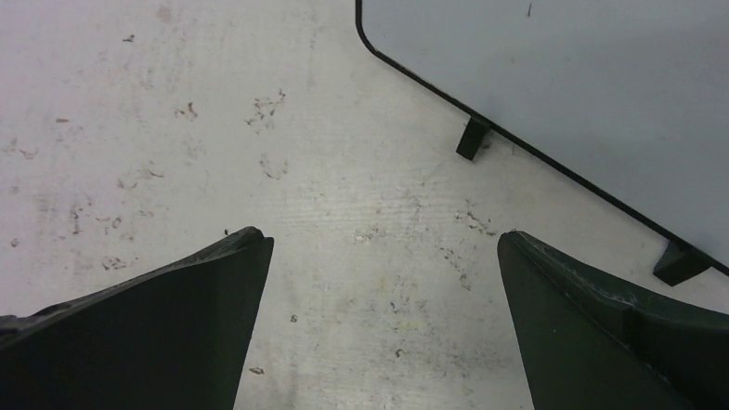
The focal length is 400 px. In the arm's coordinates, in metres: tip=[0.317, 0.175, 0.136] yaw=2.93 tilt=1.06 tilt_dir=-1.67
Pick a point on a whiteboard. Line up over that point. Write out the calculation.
Whiteboard: pixel (618, 60)
Where the gripper would land: (423, 246)
Offset right in the picture: about 0.100 m
Offset up in the picture: about 0.079 m
Picture right, in the arm's axes = (cos(yaw), sin(yaw)) = (cos(2.93), sin(2.93)) = (-0.978, 0.210)
Picture up, in the arm's axes = (-sin(yaw), cos(yaw)) = (-0.210, -0.978)
Move = offset right * picture right + offset up * picture up = 0.100 * (-0.978, 0.210) + 0.079 * (-0.210, -0.978) = (-0.114, -0.056) m
Target = tip + move = (0.317, 0.175) + (-0.114, -0.056) = (0.203, 0.119) m
Distance to move = sqrt((-0.114)^2 + (-0.056)^2) = 0.127 m
Lined up before moving (within 0.02 m)? 0.127 >= 0.02, so no
